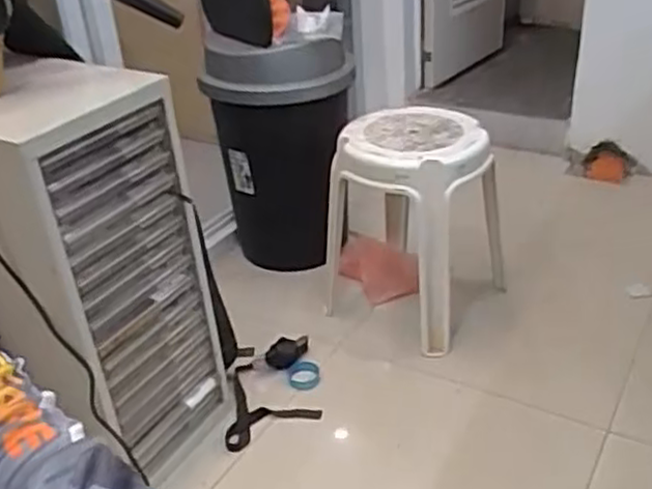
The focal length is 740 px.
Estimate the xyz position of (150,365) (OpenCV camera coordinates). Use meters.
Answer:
(-0.306, 0.213, 1.337)

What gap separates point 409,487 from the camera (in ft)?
4.741

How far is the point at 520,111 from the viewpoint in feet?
8.138

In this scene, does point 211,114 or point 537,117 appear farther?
point 537,117

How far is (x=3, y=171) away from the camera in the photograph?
102.9 centimetres

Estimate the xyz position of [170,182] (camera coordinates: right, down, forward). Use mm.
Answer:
(-256, -102, 1256)

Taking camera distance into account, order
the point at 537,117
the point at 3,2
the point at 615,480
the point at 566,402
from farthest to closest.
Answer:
the point at 537,117
the point at 566,402
the point at 615,480
the point at 3,2

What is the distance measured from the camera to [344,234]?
195.0 centimetres

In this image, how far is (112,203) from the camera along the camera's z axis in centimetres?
117.2

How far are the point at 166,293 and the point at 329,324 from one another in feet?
1.929

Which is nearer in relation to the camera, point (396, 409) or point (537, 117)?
point (396, 409)

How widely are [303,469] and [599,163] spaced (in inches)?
60.81

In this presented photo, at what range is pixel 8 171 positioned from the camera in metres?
1.026

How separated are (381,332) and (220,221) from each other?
0.594 meters

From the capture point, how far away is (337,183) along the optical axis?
70.22 inches

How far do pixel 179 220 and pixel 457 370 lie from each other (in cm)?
68.4

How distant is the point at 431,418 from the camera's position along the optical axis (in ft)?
5.001

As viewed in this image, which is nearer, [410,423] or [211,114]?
[410,423]

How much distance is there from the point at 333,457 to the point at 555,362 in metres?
0.510

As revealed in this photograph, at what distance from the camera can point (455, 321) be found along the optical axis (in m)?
1.848

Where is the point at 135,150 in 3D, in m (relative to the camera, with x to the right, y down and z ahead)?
(-0.296, -0.147, 1.186)

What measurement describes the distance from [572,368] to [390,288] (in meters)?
0.525

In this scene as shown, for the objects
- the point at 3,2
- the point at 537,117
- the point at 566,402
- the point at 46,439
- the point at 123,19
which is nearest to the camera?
the point at 46,439
